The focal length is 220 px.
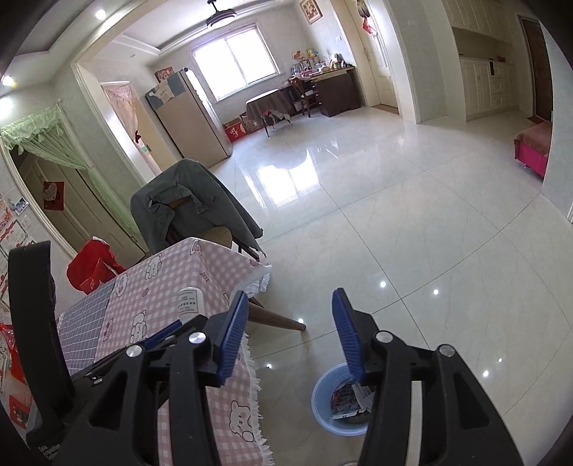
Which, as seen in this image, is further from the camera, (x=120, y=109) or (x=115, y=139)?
(x=120, y=109)

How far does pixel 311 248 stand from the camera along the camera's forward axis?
1.349 meters

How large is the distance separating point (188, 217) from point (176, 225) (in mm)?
102

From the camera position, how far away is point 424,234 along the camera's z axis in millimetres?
1081

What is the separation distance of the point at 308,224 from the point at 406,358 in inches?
57.76

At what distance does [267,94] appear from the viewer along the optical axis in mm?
2978

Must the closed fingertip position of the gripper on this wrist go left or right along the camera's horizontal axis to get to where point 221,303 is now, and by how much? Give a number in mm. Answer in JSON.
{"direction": "left", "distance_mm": 145}

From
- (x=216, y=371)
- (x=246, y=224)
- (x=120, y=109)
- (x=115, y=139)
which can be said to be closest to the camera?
(x=216, y=371)

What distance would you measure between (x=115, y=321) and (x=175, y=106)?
3.481m

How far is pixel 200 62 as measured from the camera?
10.193ft

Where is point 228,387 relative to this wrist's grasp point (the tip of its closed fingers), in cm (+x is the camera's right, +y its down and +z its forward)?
(-10.1, 20.9, 16.9)

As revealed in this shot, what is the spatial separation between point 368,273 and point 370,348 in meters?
1.079

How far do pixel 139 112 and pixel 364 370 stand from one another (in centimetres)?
346.9

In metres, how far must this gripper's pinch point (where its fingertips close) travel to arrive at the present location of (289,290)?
1.096

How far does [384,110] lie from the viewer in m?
2.651

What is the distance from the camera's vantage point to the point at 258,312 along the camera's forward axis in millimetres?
708

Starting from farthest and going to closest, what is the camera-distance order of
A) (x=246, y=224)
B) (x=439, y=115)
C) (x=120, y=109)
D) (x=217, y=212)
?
1. (x=439, y=115)
2. (x=120, y=109)
3. (x=246, y=224)
4. (x=217, y=212)

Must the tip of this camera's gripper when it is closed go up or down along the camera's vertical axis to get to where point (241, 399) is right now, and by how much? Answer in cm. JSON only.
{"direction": "down", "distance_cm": 24.6}

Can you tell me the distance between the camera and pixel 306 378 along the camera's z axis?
2.705 ft

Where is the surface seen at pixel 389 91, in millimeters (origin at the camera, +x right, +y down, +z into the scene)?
(1532, -2261, 2523)

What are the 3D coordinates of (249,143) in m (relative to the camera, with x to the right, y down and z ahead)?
(-0.698, -1.706, 3.593)

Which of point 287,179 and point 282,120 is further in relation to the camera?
point 282,120

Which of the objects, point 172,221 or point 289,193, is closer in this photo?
point 172,221

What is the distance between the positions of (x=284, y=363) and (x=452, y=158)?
1.973 m

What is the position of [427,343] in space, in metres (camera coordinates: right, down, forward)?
(0.583, 0.434, 0.712)

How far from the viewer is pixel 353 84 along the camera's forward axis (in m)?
2.806

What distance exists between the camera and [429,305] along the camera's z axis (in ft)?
2.696
